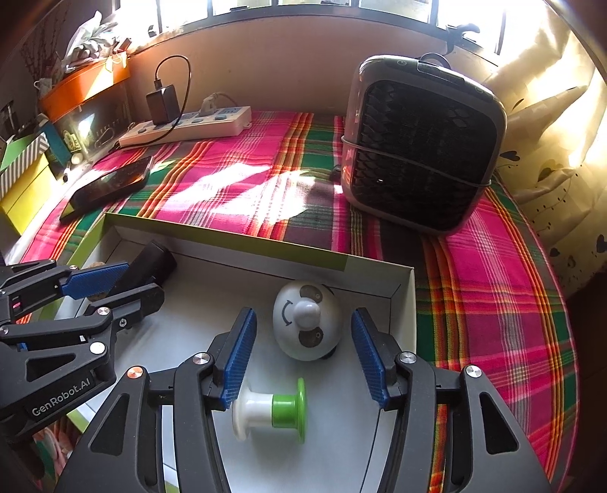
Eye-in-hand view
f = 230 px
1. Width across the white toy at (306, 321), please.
Just about 3.5 centimetres.
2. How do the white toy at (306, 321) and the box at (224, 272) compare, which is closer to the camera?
The white toy sits closer.
